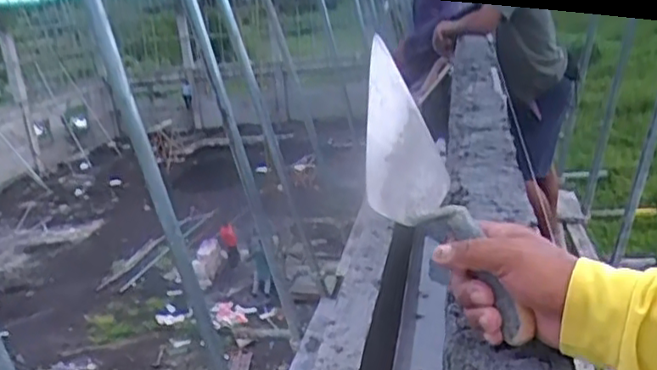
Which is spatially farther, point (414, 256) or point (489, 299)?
point (414, 256)

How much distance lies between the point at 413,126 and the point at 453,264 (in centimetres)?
14.7

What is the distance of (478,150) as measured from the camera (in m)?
1.01

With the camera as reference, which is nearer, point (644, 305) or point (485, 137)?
point (644, 305)

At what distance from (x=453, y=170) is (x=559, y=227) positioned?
194.7cm

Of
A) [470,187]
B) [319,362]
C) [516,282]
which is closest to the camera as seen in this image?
[516,282]

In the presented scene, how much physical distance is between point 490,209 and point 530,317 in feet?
1.05

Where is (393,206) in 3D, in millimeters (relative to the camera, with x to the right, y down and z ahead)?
(58, 19, 579)

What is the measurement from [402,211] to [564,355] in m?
0.18

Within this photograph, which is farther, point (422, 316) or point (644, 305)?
point (422, 316)

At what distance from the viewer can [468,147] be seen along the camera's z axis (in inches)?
41.22

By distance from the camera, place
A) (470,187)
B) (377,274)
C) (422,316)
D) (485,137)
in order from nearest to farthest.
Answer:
(470,187) → (485,137) → (377,274) → (422,316)

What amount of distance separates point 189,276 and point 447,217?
1.49 m

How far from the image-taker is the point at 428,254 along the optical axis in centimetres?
205.8

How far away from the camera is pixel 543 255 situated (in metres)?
0.50

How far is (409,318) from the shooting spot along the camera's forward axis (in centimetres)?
184.6

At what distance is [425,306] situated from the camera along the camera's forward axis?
1948 millimetres

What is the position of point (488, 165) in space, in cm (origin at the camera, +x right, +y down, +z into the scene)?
(22.8, -2.8, 92.7)

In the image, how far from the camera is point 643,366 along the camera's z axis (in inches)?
17.26

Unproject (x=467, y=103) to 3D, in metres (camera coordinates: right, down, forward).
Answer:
(0.284, -0.166, 1.335)

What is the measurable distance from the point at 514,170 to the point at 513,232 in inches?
15.96

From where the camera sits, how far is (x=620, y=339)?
0.46 metres

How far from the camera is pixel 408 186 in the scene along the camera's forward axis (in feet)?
1.90
